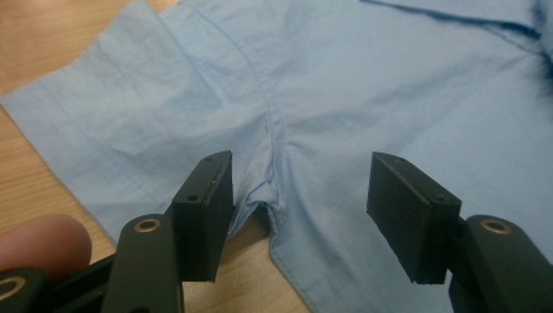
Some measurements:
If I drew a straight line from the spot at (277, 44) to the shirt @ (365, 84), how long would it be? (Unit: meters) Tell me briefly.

I'd say 0.060 m.

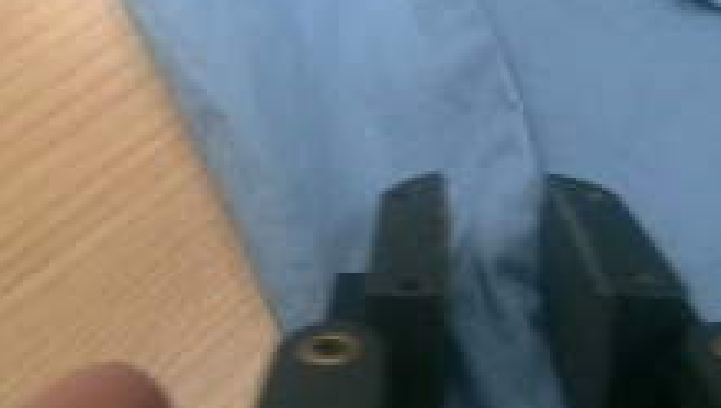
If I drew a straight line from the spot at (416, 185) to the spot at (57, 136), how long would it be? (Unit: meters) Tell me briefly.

I'd say 0.076 m.

